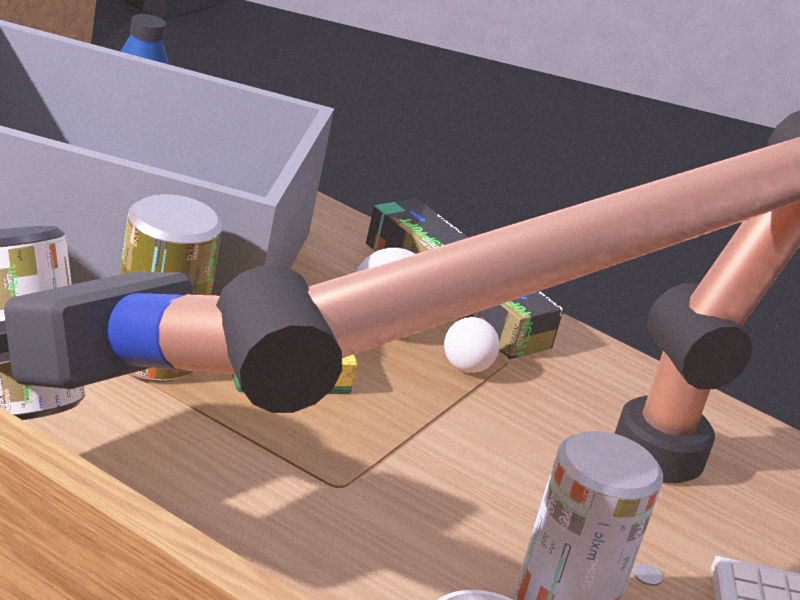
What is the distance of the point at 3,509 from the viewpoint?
26.96 inches

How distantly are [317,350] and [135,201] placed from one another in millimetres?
420

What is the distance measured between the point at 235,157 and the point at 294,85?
2.470m

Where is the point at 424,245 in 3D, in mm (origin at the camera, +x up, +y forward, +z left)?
(46, 1369, -20)

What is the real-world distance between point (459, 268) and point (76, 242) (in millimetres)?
429

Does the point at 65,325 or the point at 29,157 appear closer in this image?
the point at 65,325

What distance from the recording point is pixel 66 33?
11.977 ft

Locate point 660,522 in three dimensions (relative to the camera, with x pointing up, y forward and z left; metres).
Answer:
(-0.158, 1.160, -0.185)

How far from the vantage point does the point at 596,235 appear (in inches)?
38.09

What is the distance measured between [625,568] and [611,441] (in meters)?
0.078

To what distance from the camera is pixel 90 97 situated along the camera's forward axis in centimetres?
138.7

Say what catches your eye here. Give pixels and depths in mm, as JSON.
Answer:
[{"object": "ball", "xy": [471, 345], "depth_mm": 1251}, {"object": "can", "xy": [590, 519], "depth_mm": 977}]

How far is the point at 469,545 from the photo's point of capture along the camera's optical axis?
3.584 ft

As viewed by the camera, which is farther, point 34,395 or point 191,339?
point 34,395

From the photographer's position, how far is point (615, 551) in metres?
0.989

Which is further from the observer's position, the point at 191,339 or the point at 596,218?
the point at 596,218

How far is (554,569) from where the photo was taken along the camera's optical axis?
39.48 inches

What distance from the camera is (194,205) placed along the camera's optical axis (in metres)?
1.160
